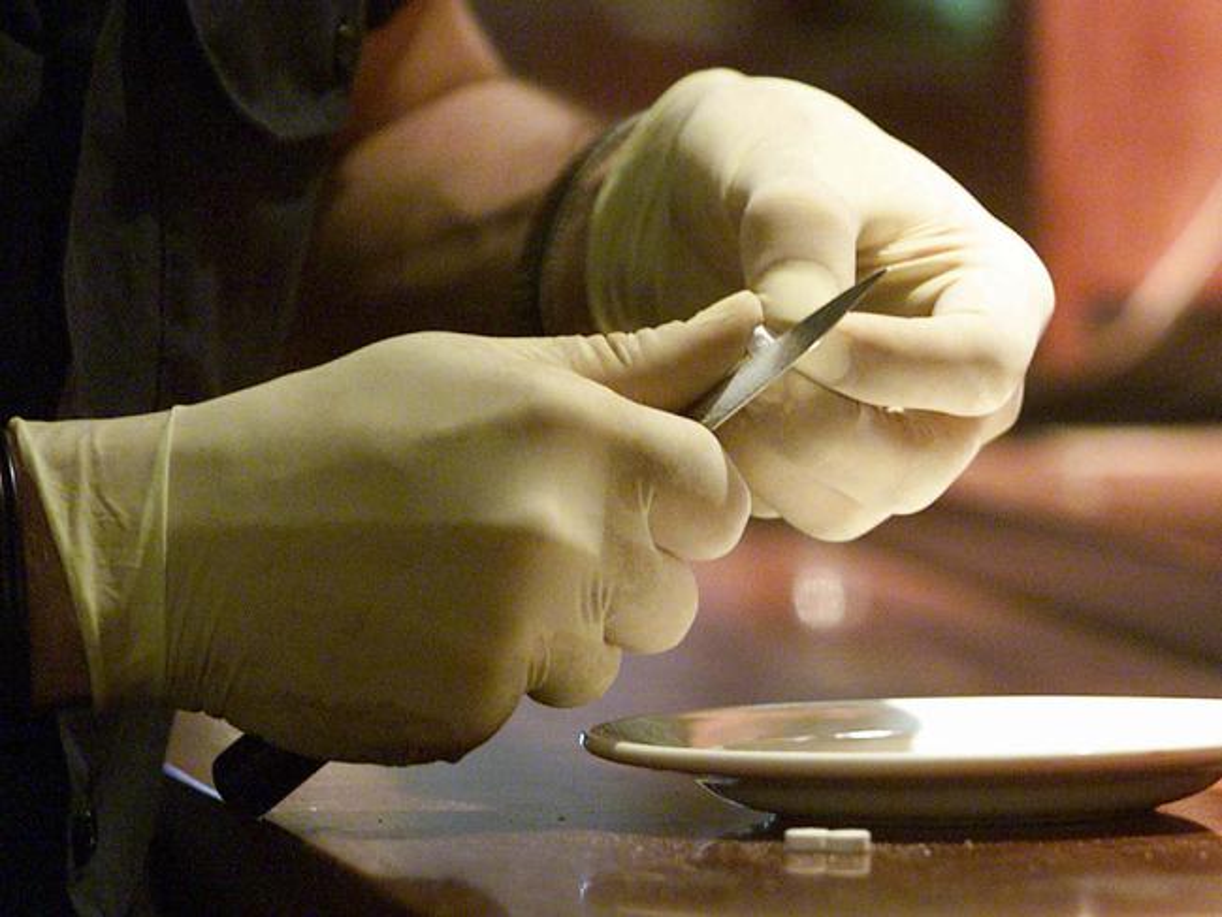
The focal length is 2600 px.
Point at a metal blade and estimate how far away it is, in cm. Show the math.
Pixel: (774, 358)
Edges: (699, 420), (885, 270)
Span in pixels = √((885 − 699)² + (420 − 270)²) = 239 px
Actual span ≈ 6.2 cm
Depth = focal length × actual span / span in pixels = 2600 × 6.2 / 239 = 67.4 cm
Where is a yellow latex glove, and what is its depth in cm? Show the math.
Pixel: (400, 531)
Edges: (72, 594), (733, 469)
Span in pixels = √((733 − 72)² + (594 − 469)²) = 673 px
Actual span ≈ 17.0 cm
Depth = focal length × actual span / span in pixels = 2600 × 17.0 / 673 = 65.7 cm
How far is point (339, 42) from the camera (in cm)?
89.2
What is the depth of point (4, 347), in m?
0.744
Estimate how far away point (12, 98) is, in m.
0.752
